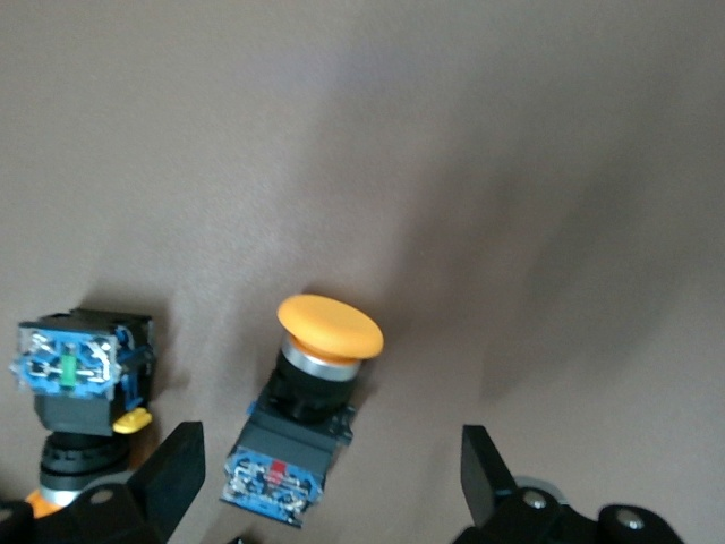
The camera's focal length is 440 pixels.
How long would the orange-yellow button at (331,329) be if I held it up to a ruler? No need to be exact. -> approx. 4 cm
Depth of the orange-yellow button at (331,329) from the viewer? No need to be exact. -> approx. 14 cm
